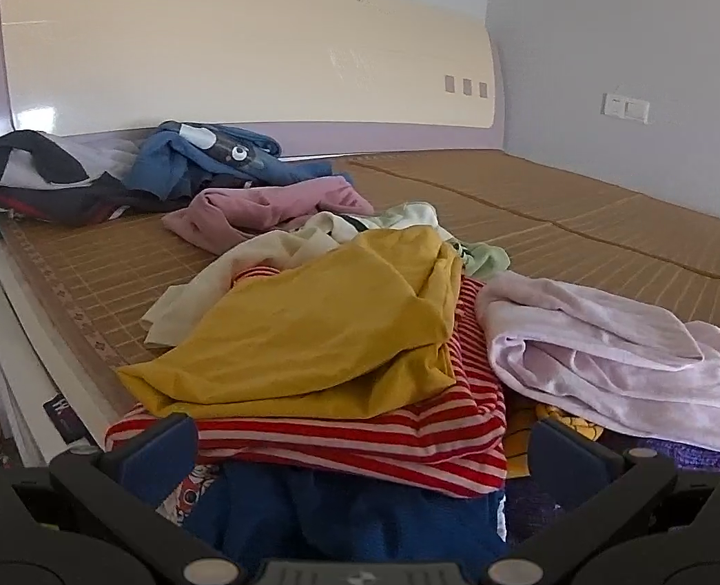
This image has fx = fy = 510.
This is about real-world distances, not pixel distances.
Q: Quick check: how far is the spot at pixel column 437, row 458 from the spot at pixel column 406, row 16?
A: approx 1.46 meters
Q: Quick check: how far is the spot at pixel column 525, row 46 from the spot at pixel column 652, row 27?
A: approx 0.49 meters
Q: Quick check: how far is the spot at pixel column 368, row 320 from the spot at pixel column 607, row 272?
A: approx 0.59 meters
Q: Distance of the spot at pixel column 368, row 320 from the lens?
A: That's 0.25 meters.
Q: Which has more distance from the camera: the spot at pixel column 607, row 272 or the spot at pixel column 558, row 51?
A: The more distant is the spot at pixel column 558, row 51.
Q: Report the depth value at the spot at pixel column 437, row 458.
A: Somewhere near 0.21 meters.
Q: Quick one: depth of the spot at pixel column 652, row 27?
A: Depth: 1.39 meters.
